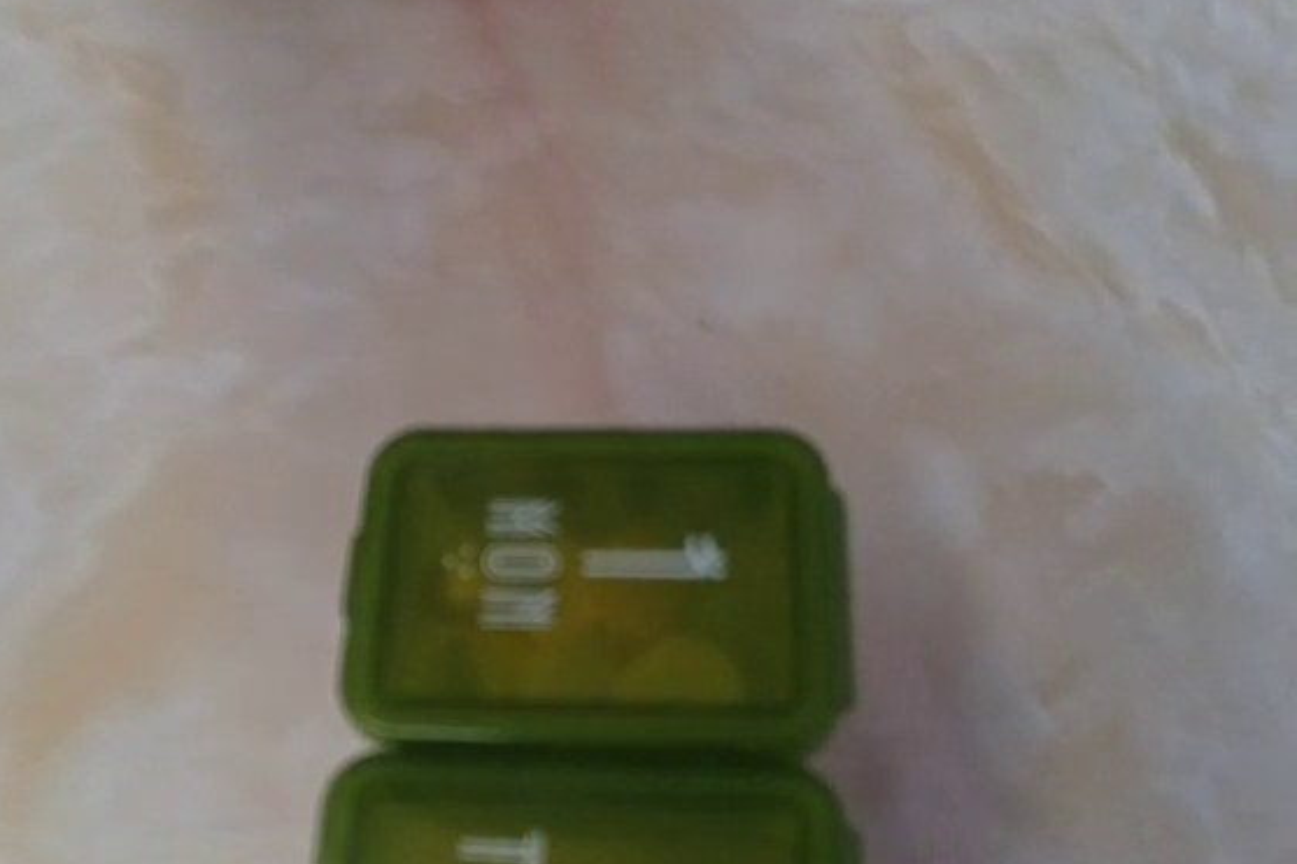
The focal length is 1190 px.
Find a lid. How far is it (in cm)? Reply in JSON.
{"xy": [560, 585], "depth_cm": 9.5}
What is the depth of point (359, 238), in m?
0.19
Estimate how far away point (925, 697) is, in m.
0.16
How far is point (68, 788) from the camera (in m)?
0.15
